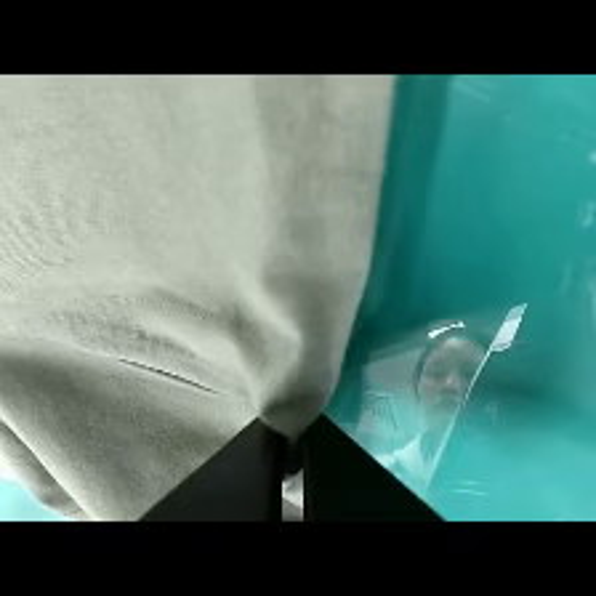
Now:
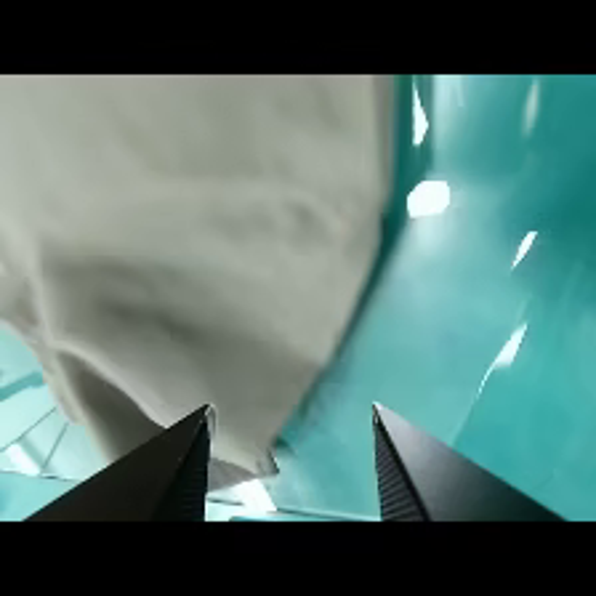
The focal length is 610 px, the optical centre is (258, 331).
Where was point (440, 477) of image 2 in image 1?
on the gripper
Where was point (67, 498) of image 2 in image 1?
on the gripper
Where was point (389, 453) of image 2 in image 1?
on the gripper
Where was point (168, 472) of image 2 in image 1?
on the gripper
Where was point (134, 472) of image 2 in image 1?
on the gripper
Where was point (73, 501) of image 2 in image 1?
on the gripper
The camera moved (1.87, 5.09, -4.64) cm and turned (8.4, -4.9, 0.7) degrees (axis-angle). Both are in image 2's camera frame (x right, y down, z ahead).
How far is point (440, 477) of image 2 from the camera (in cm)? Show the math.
Match in image 1: it moves with the camera, so can't triangulate
Depth ≈ 12.2 cm
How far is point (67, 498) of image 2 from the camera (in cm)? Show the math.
Match in image 1: it moves with the camera, so can't triangulate
Depth ≈ 11.0 cm
